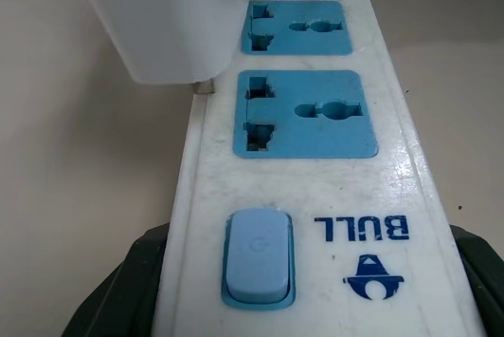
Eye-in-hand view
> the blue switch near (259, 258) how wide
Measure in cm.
It measures about 1.3 centimetres.
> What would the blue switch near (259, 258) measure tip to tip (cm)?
Approximately 1.8 centimetres.
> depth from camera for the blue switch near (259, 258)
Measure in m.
About 0.064 metres from the camera.
